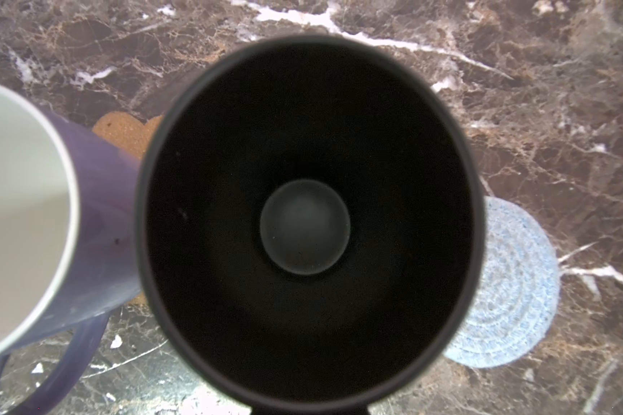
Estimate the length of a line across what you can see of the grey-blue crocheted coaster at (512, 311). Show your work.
Physical size ≈ 10.1 cm
Opposite edges: (490, 367), (531, 216)
Apparent size = √((531 - 490)² + (367 - 216)²) = 156 px
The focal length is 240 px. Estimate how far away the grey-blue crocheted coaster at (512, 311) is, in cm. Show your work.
Depth = focal length · physical size / apparent size = 240 · 10.1 / 156 = 15.5 cm
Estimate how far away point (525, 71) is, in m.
0.185
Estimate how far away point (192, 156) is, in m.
0.075
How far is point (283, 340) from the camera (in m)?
0.089
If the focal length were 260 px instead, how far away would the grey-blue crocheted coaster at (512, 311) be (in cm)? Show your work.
Depth = focal length · physical size / apparent size = 260 · 10.1 / 156 = 16.8 cm
